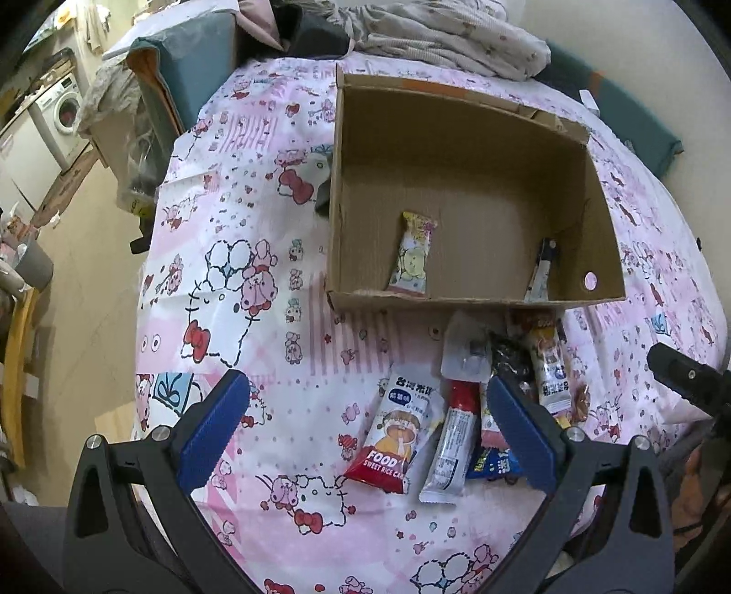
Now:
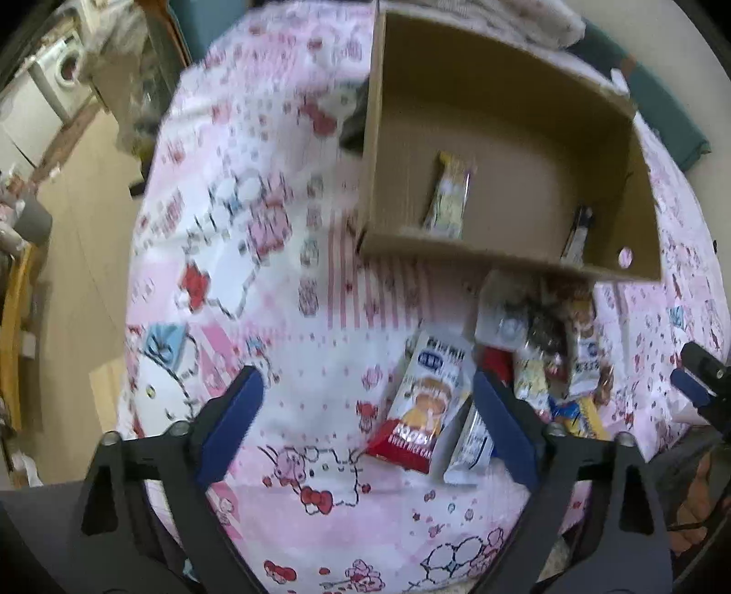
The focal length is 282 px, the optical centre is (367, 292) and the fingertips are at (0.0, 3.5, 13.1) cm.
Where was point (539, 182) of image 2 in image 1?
[501, 224]
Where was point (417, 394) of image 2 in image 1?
[388, 426]
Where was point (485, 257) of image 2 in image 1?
[447, 304]
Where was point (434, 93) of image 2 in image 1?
[396, 156]
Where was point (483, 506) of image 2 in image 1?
[464, 523]
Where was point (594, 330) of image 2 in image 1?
[561, 354]
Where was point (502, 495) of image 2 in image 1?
[483, 512]
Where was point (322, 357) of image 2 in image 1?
[307, 398]
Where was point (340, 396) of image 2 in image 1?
[324, 430]
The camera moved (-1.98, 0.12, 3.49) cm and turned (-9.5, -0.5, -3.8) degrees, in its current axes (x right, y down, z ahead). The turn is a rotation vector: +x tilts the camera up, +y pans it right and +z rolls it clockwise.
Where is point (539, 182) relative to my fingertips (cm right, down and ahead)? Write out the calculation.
Match in image 1: (501, 224)
Lens distortion: too large to triangulate
Estimated depth ≈ 24.1 cm
Right of the camera ≈ 18.3 cm
Down from the camera ≈ -11.6 cm
Offset = (right, down, depth) - fingertips = (18.3, -11.6, 24.1) - (0.0, 3.5, 13.1) = (18.3, -15.1, 11.0) cm
Is that point where the fingertips would close? no
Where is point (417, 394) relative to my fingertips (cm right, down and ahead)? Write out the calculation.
Match in image 1: (388, 426)
Lens distortion: small
With the camera's turn undone = (388, 426) rotated by (9.5, 0.5, 3.8) degrees = (382, 374)
Shift in x = 382 - 417 = -35 px
Pixels from centre = 382 - 367 = 15 px
Depth = (focal length × move right - pixels from centre × move ahead) / shift = (282 × (-1.98) - 15 × 3.49) / (-35) = (-558.36 - 52.35) / (-35) = -610.71 / (-35) = 17.4 cm
Right of the camera ≈ 3.3 cm
Down from the camera ≈ 6.7 cm
Offset = (right, down, depth) - fingertips = (3.3, 6.7, 17.4) - (0.0, 3.5, 13.1) = (3.3, 3.2, 4.3) cm
Is that point where the fingertips would close? no
